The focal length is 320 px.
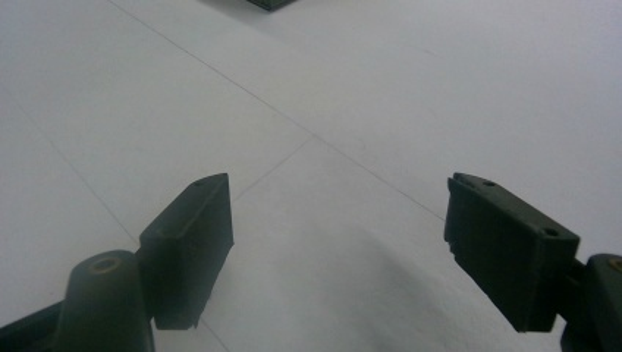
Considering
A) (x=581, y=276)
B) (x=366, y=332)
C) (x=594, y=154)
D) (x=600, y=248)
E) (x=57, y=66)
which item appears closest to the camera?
(x=581, y=276)

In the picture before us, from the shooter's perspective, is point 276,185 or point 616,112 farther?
point 616,112

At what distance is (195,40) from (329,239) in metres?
0.17

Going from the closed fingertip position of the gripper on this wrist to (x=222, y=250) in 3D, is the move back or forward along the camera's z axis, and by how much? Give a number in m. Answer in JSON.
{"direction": "back", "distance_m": 0.022}

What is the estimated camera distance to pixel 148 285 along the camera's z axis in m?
0.07

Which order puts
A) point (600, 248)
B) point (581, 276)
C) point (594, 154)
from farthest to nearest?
point (594, 154)
point (600, 248)
point (581, 276)

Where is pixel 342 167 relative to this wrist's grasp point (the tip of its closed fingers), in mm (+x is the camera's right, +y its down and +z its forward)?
(7, -10, 41)

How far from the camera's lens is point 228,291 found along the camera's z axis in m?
0.12

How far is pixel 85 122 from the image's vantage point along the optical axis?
166 millimetres

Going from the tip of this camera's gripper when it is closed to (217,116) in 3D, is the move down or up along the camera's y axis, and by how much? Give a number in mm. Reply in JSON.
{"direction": "up", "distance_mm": 38}

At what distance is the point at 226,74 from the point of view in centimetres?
19.3

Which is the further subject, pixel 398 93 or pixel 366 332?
pixel 398 93

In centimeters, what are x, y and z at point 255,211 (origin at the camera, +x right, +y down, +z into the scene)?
(-2.3, 1.6, 13.8)

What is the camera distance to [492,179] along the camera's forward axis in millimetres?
152

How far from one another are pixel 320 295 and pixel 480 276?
0.06 m

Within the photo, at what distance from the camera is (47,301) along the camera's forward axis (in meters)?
0.12

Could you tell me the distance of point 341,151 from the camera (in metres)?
0.16

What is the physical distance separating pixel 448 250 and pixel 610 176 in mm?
98

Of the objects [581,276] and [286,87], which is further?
[286,87]

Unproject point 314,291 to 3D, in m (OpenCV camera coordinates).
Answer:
(0.002, 0.043, 0.119)

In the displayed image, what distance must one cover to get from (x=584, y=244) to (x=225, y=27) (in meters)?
0.24

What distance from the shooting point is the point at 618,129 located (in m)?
0.17

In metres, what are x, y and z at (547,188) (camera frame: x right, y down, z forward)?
(0.112, 0.006, 0.150)

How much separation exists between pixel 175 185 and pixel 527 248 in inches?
5.24

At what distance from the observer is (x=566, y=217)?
0.461 feet

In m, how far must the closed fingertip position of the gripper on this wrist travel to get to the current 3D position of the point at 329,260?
0.03

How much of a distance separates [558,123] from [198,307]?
0.662 ft
